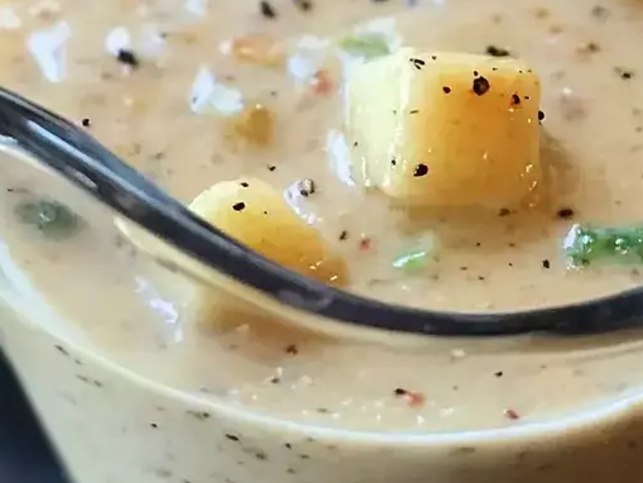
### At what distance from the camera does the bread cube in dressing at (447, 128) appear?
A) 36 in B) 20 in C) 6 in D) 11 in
C)

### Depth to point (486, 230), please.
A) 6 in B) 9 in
A)

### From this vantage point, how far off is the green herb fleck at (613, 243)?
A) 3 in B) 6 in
B)

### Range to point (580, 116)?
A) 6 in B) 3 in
A)

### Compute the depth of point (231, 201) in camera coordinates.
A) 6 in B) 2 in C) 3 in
A)

